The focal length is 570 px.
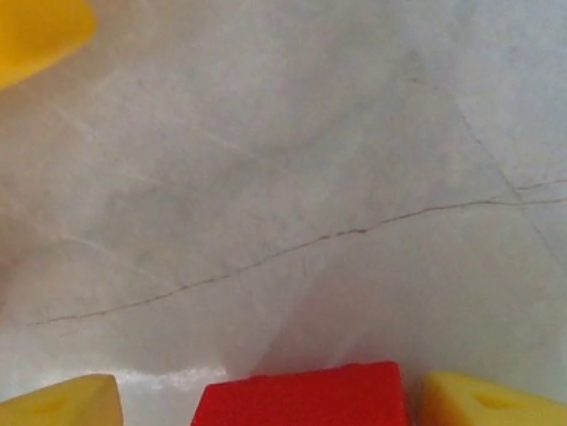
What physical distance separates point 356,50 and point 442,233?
0.03m

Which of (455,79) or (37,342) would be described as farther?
(37,342)

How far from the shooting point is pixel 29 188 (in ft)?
0.30

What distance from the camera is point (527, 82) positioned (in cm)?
7.8

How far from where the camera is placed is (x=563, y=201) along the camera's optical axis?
82 mm

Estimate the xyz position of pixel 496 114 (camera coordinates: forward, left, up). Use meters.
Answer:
(0.079, -0.029, 0.014)

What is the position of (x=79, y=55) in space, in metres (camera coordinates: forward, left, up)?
(0.083, 0.031, 0.024)

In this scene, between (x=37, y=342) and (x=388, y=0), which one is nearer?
(x=388, y=0)

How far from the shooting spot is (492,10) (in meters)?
0.07

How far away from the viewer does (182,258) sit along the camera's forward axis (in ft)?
0.30

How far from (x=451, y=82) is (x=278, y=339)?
4.9cm

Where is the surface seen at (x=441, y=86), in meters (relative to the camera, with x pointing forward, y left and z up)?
(0.079, -0.022, 0.018)

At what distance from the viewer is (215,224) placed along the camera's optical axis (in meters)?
0.09

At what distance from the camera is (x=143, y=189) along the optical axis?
0.293 feet

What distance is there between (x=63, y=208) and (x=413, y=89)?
0.06 meters

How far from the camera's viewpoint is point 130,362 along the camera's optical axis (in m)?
0.10

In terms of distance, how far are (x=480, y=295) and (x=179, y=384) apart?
2.08 inches

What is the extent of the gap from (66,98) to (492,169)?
0.210ft

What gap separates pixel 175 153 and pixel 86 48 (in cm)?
2.0

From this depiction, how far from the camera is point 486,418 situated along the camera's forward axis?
7.5 cm

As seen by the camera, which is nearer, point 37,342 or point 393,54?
point 393,54
